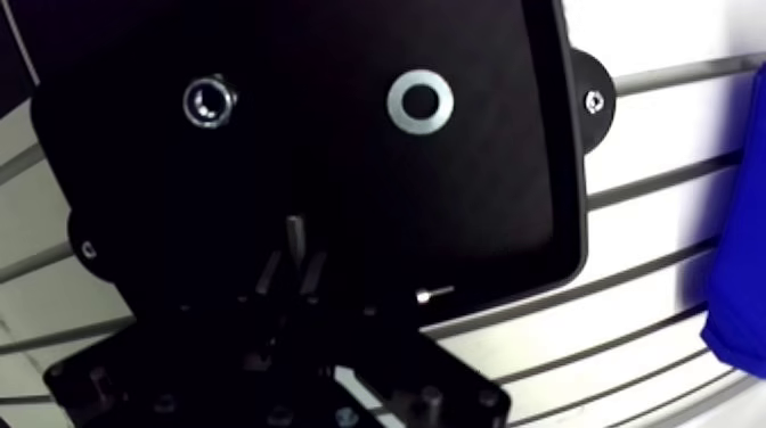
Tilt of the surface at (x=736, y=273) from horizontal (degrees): 90
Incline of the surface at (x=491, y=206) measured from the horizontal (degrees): 1
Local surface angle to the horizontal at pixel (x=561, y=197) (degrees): 63
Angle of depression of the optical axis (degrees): 63
